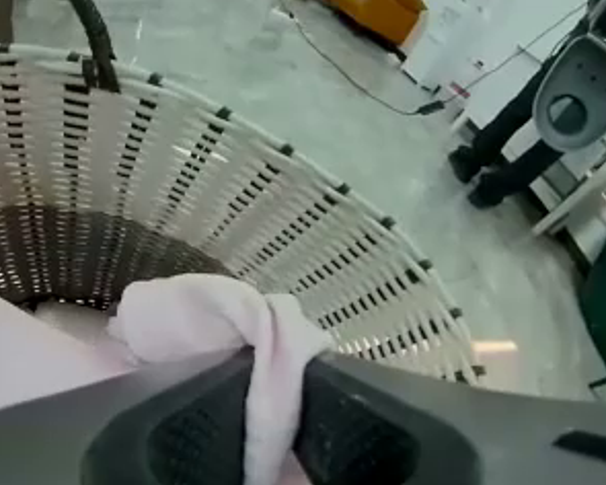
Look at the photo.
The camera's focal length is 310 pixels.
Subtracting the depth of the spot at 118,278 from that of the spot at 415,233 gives 74.2 centimeters.
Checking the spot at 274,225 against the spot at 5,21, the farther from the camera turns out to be the spot at 5,21.
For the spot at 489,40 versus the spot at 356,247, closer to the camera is the spot at 356,247.
